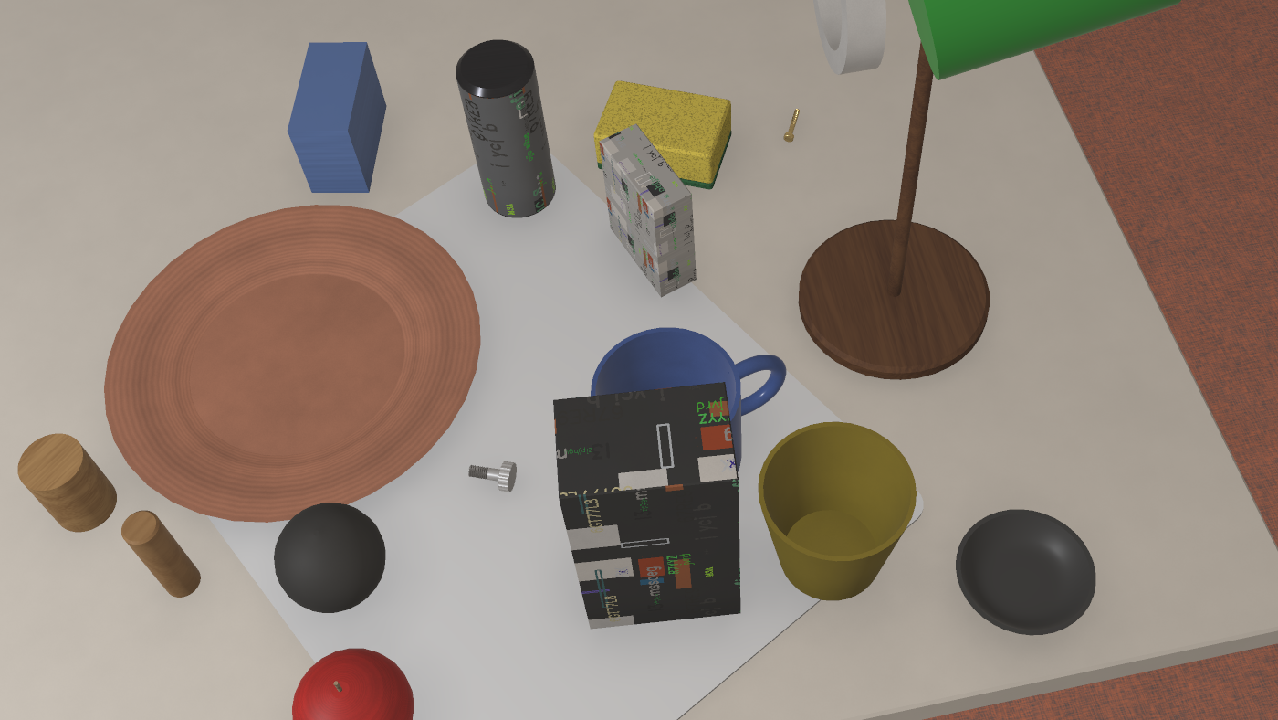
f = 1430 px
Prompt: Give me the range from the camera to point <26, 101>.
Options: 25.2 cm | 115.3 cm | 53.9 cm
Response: 115.3 cm

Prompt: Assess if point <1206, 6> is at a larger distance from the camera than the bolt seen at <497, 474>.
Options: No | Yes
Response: Yes

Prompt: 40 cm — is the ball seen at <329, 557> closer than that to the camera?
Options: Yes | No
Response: No

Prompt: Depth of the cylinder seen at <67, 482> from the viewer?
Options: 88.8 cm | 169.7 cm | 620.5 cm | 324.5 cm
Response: 88.8 cm

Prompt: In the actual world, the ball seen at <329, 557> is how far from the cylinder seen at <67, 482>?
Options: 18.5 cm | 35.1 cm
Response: 18.5 cm

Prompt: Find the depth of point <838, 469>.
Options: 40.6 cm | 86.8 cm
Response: 86.8 cm

